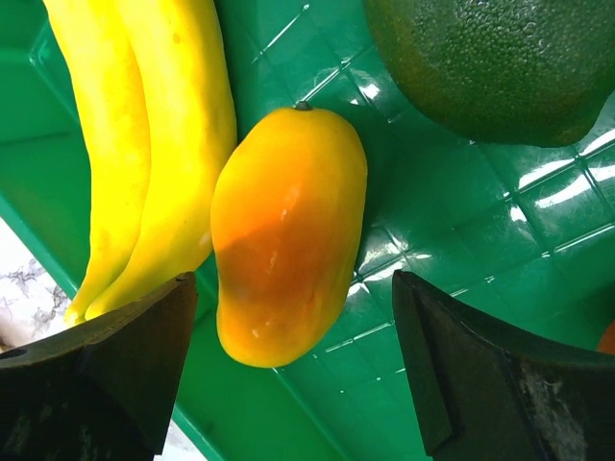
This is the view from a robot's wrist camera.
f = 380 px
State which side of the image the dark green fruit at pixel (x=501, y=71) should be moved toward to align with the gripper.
left
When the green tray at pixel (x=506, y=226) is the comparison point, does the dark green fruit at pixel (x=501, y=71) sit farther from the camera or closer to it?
closer
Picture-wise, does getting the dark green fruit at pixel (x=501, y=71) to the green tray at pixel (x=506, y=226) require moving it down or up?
down
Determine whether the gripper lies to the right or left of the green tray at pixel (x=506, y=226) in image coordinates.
left
